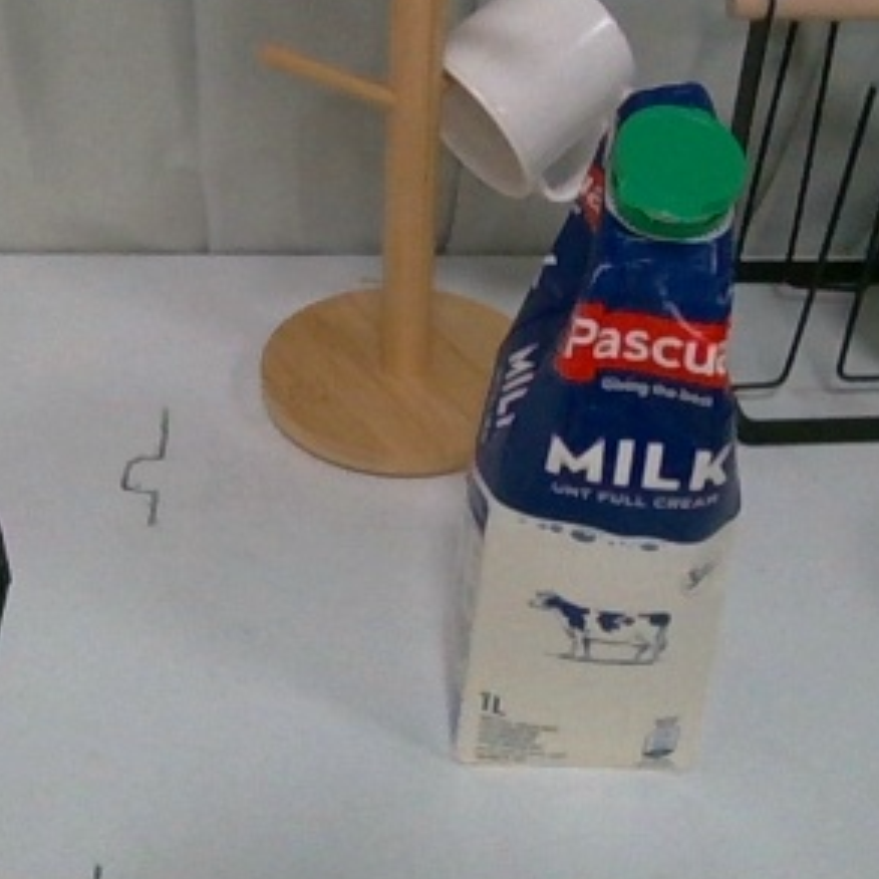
<question>How much jaw opening does the green cap @ column 675, row 155 require, in cm? No need to be exact. Leave out the unit.</question>
<answer>3</answer>
<question>what is distance of the green cap @ column 675, row 155 to the camera
Measure in cm. No need to be exact. Leave out the unit.</question>
<answer>28</answer>
